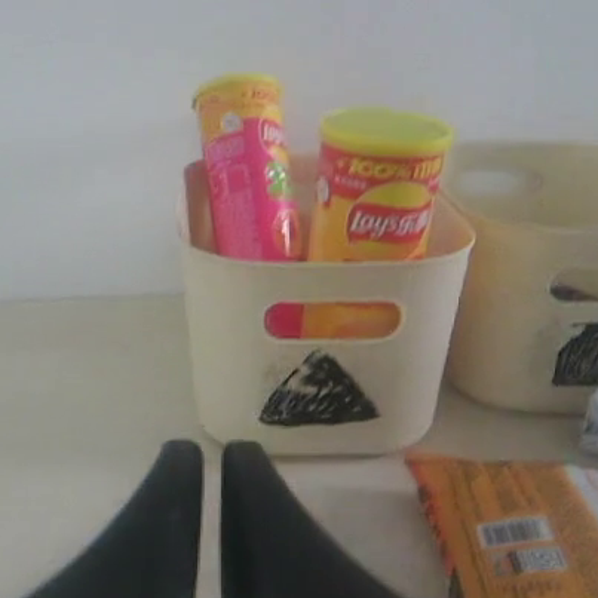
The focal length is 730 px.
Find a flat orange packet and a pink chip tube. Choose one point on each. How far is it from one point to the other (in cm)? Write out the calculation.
Flat orange packet: pixel (560, 572), depth ~ 32.9 cm
Pink chip tube: pixel (250, 169), depth ~ 54.3 cm
Gap in the image plane ~ 26.0 cm
Depth gap = 54.3 - 32.9 = 21.4 cm
Straight-line distance = sqrt(gap in the image plane**2 + depth gap**2) = sqrt(26.0**2 + 21.4**2) = 33.7 cm
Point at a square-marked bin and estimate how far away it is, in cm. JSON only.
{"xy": [523, 349], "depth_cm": 47.8}
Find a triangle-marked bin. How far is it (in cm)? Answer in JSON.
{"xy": [226, 356], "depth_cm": 43.9}
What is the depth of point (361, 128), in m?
0.388
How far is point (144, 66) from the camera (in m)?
0.603
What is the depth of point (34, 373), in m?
0.583
